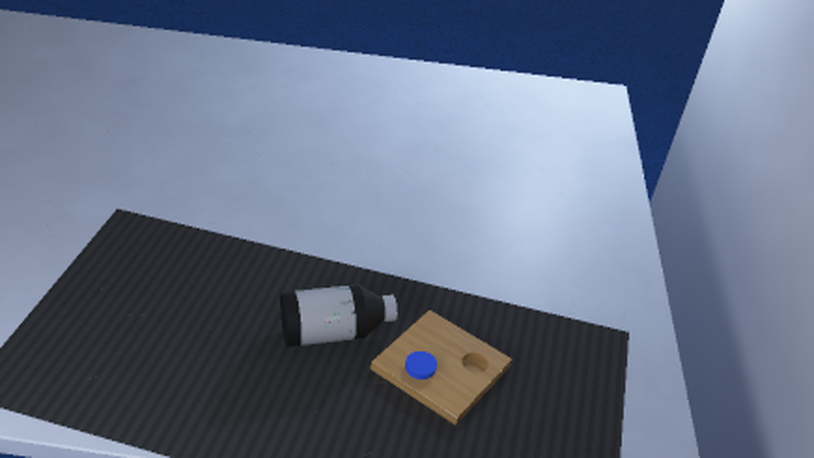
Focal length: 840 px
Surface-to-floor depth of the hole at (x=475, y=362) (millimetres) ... 8
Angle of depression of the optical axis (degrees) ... 39
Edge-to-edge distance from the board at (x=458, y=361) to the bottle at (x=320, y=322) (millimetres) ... 17
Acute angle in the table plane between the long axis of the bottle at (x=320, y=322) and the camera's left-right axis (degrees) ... 15
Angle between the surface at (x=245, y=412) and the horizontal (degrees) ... 0
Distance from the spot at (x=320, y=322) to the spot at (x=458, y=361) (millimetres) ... 160
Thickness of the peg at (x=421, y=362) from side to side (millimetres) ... 35
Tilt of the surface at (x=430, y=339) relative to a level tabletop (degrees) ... 0
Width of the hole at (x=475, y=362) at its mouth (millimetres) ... 30
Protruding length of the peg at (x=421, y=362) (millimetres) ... 8
